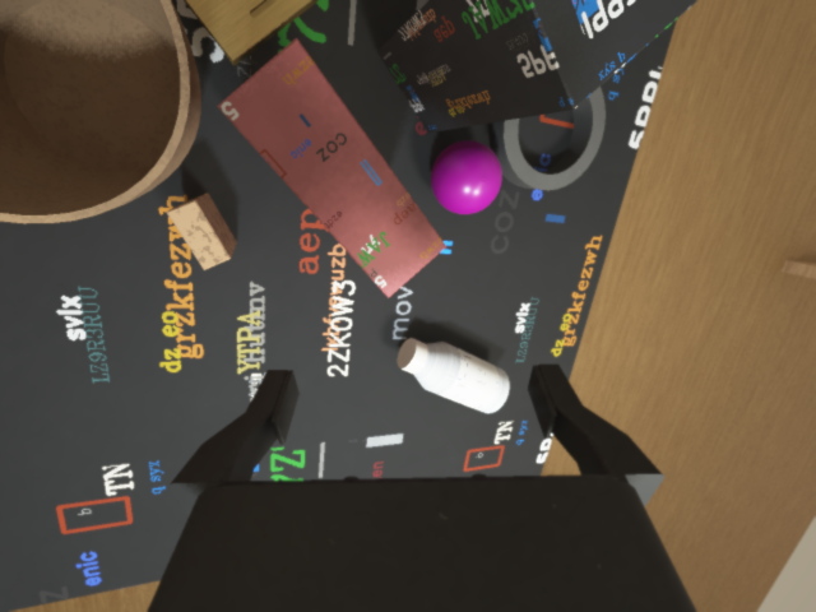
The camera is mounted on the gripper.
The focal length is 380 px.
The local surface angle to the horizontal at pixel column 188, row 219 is 0°.
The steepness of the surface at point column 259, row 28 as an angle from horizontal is 1°.
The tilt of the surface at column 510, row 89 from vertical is 0°.
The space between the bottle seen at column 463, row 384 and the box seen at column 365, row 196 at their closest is 4 inches.
